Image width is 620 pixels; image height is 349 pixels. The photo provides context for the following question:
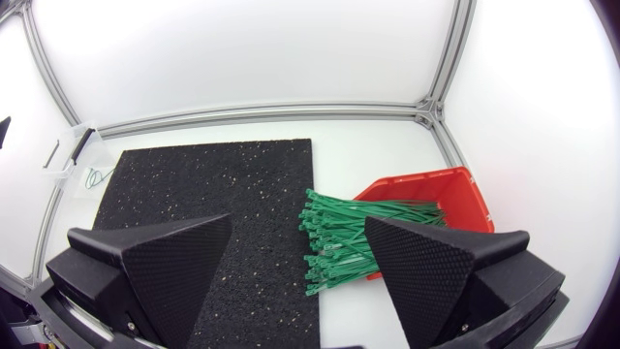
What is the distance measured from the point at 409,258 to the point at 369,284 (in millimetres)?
324

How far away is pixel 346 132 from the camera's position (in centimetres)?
56.0

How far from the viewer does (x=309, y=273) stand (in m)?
0.302

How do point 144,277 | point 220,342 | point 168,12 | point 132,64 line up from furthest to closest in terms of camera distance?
point 132,64
point 168,12
point 220,342
point 144,277

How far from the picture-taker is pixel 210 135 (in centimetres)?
57.5

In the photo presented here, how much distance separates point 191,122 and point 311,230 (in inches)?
19.27

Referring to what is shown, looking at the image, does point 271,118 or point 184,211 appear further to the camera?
point 271,118

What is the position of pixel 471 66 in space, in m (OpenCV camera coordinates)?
(0.407, -0.232, 0.370)

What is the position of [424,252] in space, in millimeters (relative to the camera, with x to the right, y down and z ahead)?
(43, 31, 63)

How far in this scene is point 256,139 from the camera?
557mm

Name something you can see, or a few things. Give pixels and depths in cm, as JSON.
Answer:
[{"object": "black speckled mat", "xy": [202, 184], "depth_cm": 46.1}, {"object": "red plastic box", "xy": [441, 194], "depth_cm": 38.3}]

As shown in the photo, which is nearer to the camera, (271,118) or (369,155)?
(369,155)

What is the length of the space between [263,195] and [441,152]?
1.538 feet

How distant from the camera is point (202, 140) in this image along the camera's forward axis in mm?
563

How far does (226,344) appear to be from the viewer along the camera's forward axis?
0.858 ft

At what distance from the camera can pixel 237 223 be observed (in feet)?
1.329

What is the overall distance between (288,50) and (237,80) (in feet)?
0.515

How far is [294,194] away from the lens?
0.441 metres
